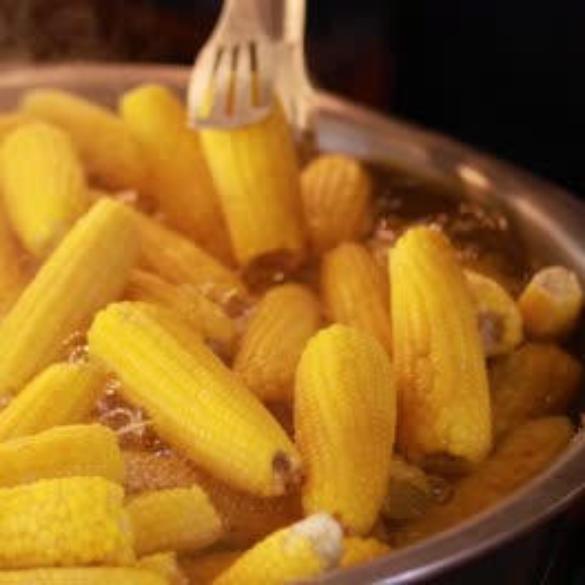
At what distance from the camera does the yellow corn cob at (437,351) appear? Roughly is fine. Tell me briefly.
5 ft from the camera.
Tell me if point (247,473) is nearer to the camera than 10 ft. (Y/N)
Y
What depth would a depth sensor at the camera report for point (5,271)? Roughly is fine. Answer in a sentence.
Point (5,271) sits about 5 ft away.
What is the direct line distance between point (247,473) and point (29,251)? Roughly is fine. Tell me briefly.
About 1 ft apart.
I want to know how far point (29,251) is from the camera. Roughly is fine. Answer in a sentence.
That's 5 ft.
the depth at point (244,60)? Roughly is fine. Tell me briefly.
Maybe 5 ft.
Any idea how far point (5,271) is from the yellow corn cob at (437,351)? Roughly is fine. Answer in a sentence.
That's roughly 1 ft.
